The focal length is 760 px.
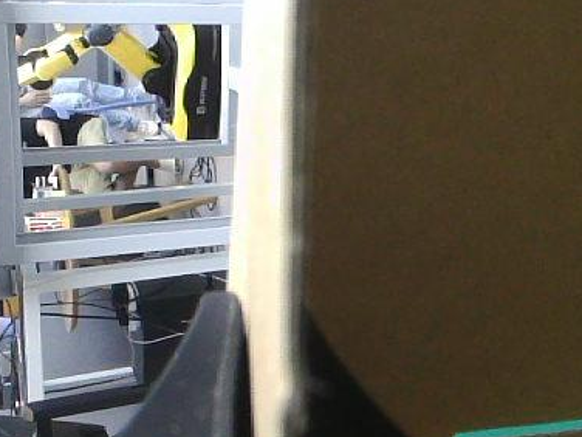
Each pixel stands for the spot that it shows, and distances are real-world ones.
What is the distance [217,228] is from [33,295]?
0.426 metres

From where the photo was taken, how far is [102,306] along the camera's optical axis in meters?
2.141

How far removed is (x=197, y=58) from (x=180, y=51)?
0.064 meters

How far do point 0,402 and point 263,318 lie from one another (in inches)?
62.99

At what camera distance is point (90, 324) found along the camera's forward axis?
2171 mm

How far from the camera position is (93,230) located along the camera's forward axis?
1475 mm

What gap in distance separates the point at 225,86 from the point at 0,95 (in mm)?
1361

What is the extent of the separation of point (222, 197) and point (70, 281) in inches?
44.28

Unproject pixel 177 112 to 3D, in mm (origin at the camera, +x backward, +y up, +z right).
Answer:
(-2710, 381, -409)

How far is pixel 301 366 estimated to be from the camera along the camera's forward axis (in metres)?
0.093

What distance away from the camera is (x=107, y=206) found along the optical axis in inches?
88.56

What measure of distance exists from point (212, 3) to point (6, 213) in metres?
0.662

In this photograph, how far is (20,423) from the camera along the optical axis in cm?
138.4

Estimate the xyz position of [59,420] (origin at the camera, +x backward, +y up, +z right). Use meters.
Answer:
(-1.421, -0.367, -0.422)

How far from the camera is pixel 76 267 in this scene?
154.8 cm

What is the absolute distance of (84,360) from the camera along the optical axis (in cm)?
206.9

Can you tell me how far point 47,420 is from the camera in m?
1.383

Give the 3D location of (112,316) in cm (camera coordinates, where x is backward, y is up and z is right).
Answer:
(-213.5, -27.2, -49.6)
